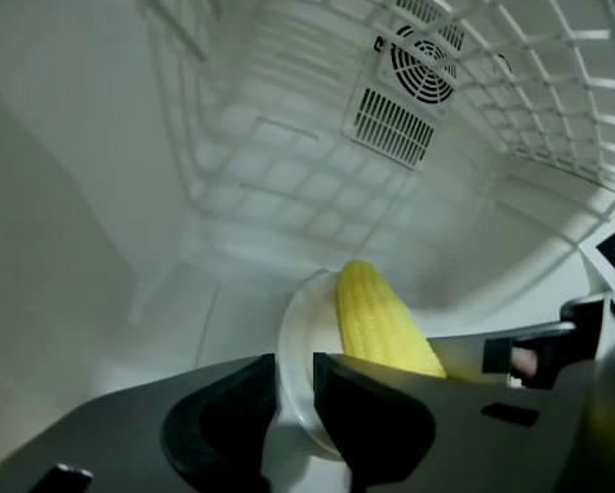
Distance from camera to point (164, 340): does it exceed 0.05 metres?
Yes.

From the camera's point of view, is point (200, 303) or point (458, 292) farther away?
Point (458, 292), I'd say.

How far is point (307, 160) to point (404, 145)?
They're about 0.102 metres apart.

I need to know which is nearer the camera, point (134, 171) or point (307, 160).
That would be point (134, 171).

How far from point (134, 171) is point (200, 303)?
roughly 0.100 metres

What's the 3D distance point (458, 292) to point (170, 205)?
Around 0.349 metres.

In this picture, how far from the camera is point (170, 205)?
0.132 metres from the camera.

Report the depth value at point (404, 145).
0.179 metres.

